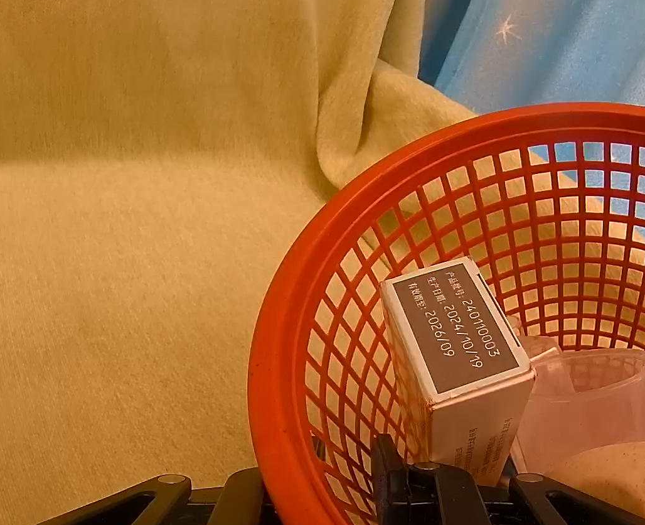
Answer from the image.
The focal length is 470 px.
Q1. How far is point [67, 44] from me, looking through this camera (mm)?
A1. 353 millimetres

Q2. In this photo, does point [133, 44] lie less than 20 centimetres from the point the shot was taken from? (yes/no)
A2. no

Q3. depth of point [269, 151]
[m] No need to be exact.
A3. 0.49 metres

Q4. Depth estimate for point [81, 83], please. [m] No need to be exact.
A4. 0.38 metres

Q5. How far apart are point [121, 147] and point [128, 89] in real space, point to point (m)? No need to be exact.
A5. 0.06 metres

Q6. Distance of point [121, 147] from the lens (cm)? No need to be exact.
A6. 42 centimetres

